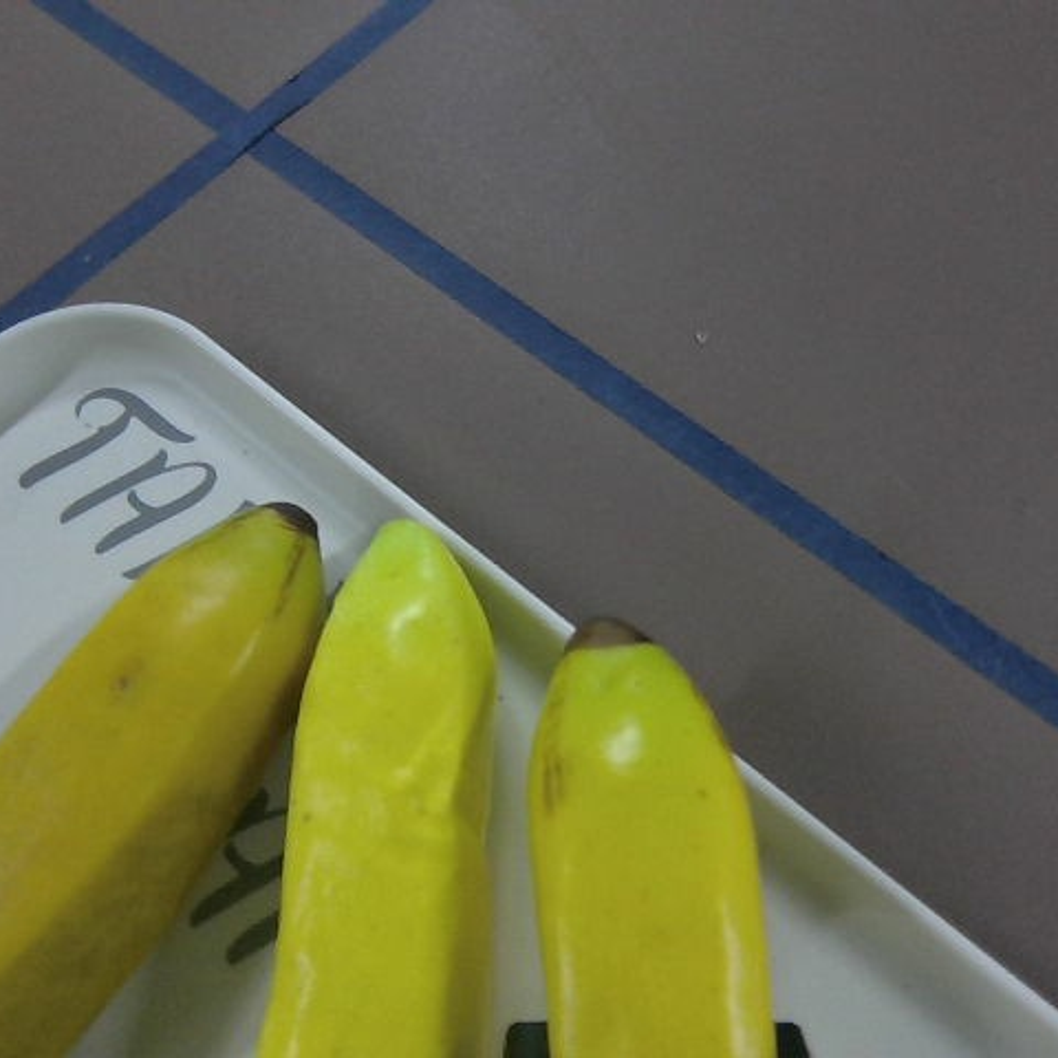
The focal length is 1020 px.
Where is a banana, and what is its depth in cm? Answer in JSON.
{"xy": [60, 860], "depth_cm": 15.7}
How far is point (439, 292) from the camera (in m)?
0.242
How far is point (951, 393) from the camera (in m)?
0.230
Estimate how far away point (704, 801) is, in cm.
14.9
